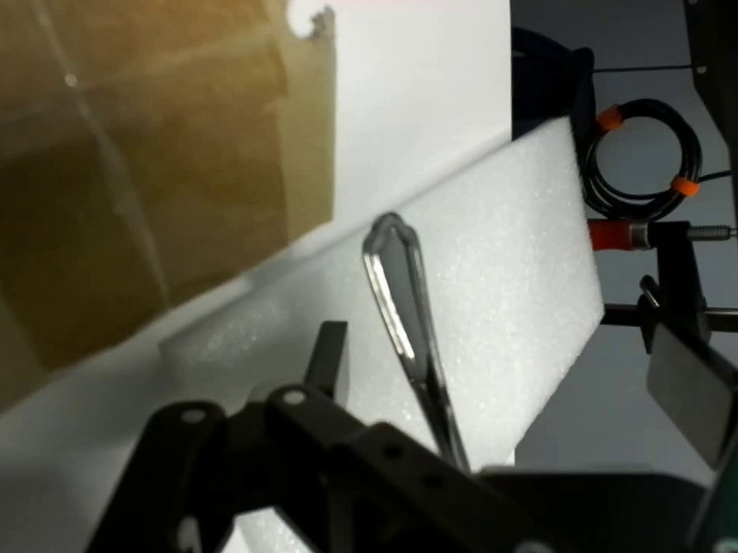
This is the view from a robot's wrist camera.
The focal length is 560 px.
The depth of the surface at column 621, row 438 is 1238mm.
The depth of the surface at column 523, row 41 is 1365mm.
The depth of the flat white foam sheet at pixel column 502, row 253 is 235mm.
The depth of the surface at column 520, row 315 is 242mm.
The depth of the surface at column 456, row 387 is 205mm.
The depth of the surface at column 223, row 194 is 147mm.
